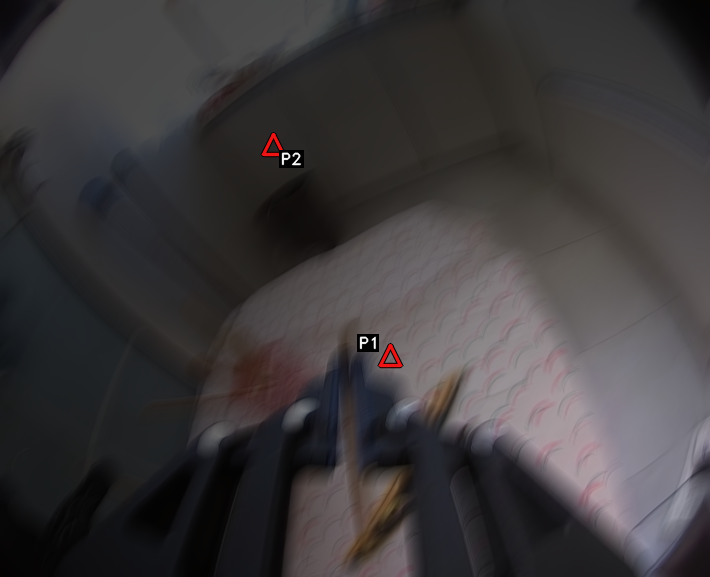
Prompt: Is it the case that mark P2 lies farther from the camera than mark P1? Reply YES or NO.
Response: YES

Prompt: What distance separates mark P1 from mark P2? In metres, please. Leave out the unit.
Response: 1.059

